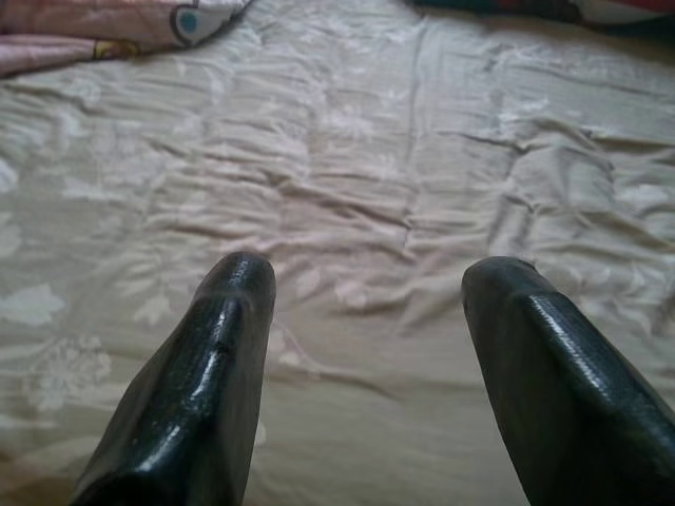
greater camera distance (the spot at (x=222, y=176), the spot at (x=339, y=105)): the spot at (x=339, y=105)
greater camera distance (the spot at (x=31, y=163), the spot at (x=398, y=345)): the spot at (x=31, y=163)
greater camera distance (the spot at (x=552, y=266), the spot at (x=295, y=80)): the spot at (x=295, y=80)
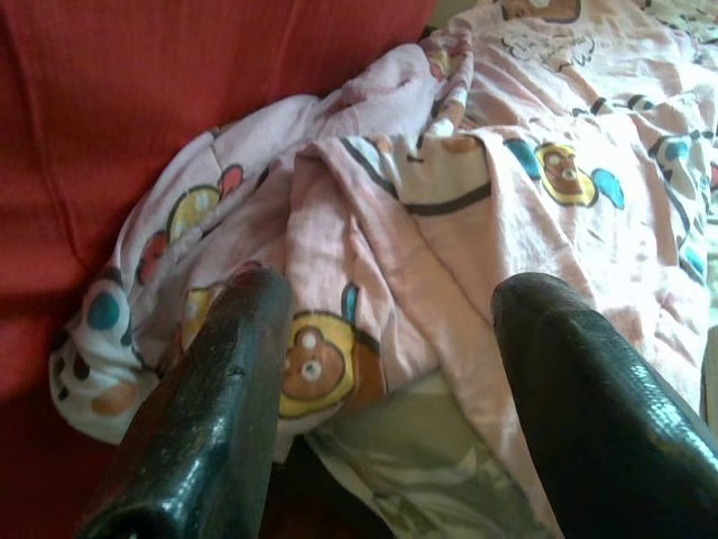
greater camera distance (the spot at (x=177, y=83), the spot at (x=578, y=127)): the spot at (x=578, y=127)
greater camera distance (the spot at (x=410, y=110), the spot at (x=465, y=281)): the spot at (x=410, y=110)
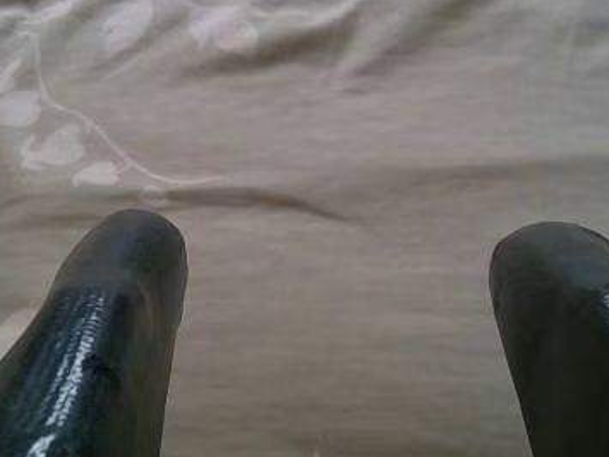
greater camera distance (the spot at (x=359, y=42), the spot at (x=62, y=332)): the spot at (x=359, y=42)
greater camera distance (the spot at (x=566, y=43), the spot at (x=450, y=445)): the spot at (x=566, y=43)
